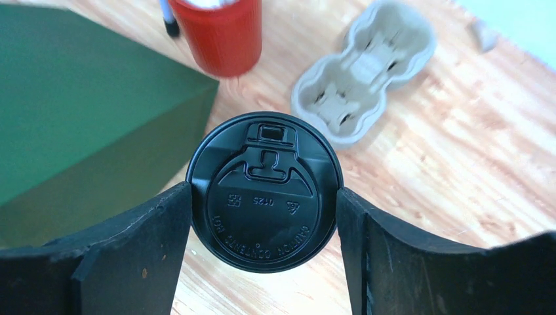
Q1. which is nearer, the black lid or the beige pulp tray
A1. black lid

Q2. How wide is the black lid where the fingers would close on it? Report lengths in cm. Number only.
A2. 7.6

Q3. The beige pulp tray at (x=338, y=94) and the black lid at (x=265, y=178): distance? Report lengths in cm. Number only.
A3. 28.1

